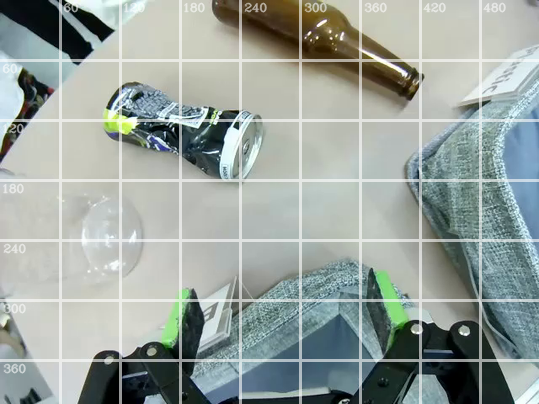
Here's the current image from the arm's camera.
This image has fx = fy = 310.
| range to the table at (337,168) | 242 mm |
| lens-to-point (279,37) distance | 226 mm |
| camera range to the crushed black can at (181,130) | 215 mm |
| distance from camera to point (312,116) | 249 mm |
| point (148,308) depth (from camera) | 256 mm |
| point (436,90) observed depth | 234 mm |
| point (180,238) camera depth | 257 mm |
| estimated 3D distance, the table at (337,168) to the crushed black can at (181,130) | 125 mm |
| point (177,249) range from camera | 256 mm |
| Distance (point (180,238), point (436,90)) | 264 mm |
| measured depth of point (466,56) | 231 mm |
